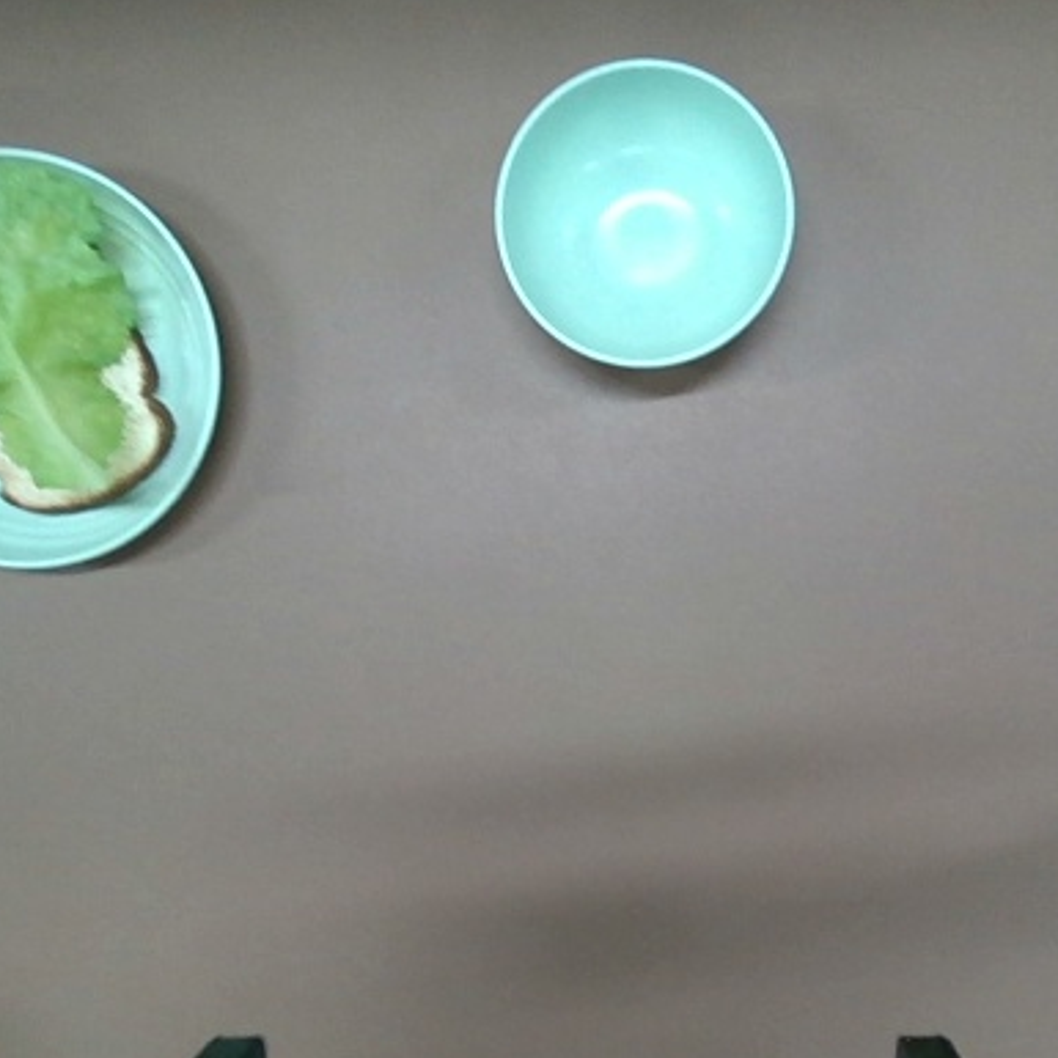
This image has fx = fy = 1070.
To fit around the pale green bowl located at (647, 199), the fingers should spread 13.6 cm.
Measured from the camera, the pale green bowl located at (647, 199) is 52.4 cm away.
